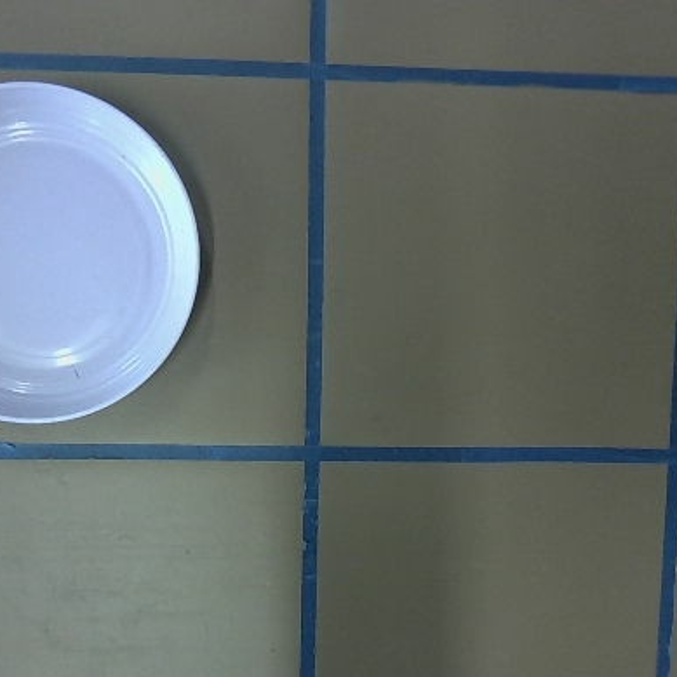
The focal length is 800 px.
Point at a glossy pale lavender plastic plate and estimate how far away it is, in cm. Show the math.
Pixel: (28, 227)
Endpoints: (27, 82), (27, 422)
Size in the image = 422 − 82 = 340 px
Real size ≈ 19.8 cm
Distance from the camera = focal length × real size / size in the image = 800 × 19.8 / 340 = 46.6 cm
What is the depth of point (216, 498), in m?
0.52
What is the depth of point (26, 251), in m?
0.49
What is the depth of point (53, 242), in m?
0.49
